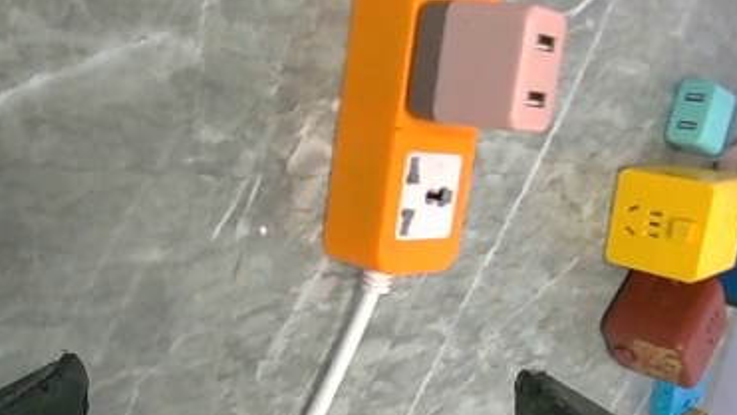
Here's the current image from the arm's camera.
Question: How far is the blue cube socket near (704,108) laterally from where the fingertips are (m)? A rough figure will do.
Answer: The arm's lateral step to align the jaws with the blue cube socket near (704,108) is 0.24 m to the right.

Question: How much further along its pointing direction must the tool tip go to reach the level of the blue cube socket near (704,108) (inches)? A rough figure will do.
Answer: The approach-axis offset between the TCP and the blue cube socket near (704,108) is 13 in.

